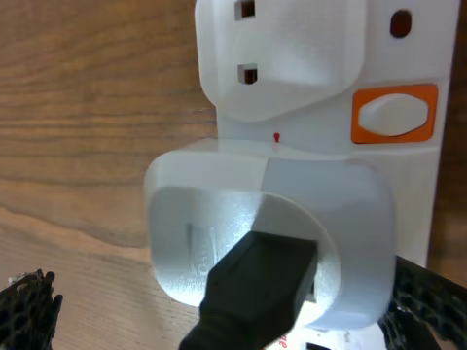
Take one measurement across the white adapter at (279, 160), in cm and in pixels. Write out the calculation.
Real size ≈ 7.3 cm
Opposite edges: (186, 148), (434, 181)
Size in the image = √((434 − 186)² + (181 − 148)²) = 250 px
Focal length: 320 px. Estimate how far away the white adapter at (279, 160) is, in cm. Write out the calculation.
Depth = focal length × real size / size in the image = 320 × 7.3 / 250 = 9.3 cm
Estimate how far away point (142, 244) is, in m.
0.18
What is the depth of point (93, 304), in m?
0.22
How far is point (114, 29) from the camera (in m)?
0.15
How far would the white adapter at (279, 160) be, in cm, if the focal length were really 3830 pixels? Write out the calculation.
Depth = focal length × real size / size in the image = 3830 × 7.3 / 250 = 111.8 cm
